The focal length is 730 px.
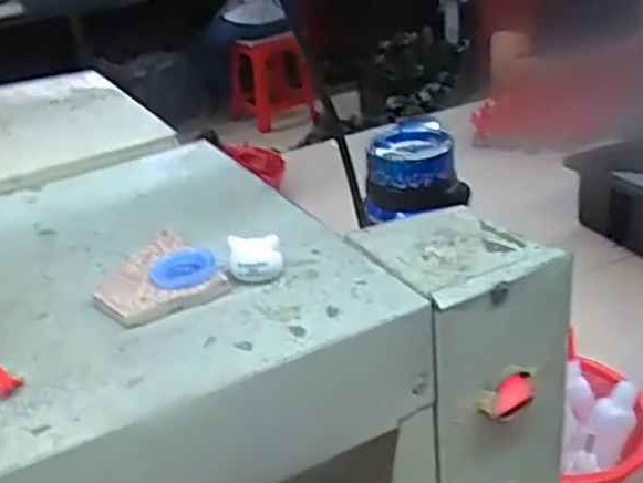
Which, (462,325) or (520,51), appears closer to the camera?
(462,325)

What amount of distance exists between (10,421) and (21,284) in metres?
0.110

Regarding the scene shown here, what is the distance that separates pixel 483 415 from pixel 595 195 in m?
0.571

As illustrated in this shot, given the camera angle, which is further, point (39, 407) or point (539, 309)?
point (539, 309)

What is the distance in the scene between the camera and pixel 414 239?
0.376 meters

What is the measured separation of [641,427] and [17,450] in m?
0.465

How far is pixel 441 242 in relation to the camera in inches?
14.69

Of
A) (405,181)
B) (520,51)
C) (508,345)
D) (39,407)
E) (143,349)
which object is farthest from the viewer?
(520,51)

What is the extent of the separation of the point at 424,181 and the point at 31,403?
1.099 ft

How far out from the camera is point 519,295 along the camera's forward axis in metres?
0.346

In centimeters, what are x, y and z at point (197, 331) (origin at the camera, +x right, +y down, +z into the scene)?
(-5.5, 4.0, 31.8)

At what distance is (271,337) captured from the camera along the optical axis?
12.17 inches

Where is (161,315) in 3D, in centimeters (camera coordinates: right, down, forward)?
(-7.3, 3.3, 32.6)

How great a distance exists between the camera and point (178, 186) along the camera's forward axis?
470mm

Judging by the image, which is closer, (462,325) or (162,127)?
(462,325)

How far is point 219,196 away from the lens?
1.473 feet

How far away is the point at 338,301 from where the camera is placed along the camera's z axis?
1.075 ft

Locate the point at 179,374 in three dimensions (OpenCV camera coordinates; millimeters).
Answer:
(-57, 54, 293)

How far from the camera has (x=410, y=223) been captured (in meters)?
0.395

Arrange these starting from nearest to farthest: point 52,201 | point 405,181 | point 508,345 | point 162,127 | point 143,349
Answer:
1. point 143,349
2. point 508,345
3. point 52,201
4. point 405,181
5. point 162,127

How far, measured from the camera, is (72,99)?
2.271ft

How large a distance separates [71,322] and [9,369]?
3.9 centimetres

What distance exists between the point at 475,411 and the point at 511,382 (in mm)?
24
